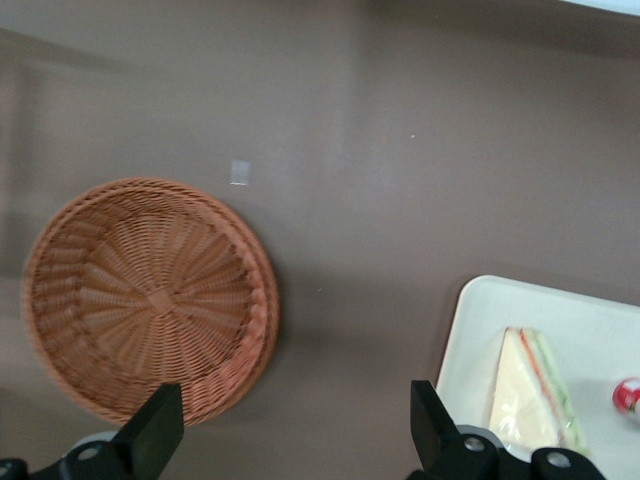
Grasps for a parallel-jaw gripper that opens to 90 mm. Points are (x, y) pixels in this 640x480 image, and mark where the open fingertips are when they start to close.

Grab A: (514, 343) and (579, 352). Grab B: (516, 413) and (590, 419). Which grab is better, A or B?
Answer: B

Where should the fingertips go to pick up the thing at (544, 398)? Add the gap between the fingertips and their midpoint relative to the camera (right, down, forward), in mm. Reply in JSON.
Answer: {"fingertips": [[519, 415], [587, 418]], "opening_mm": 82, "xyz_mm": [280, 208, 468]}

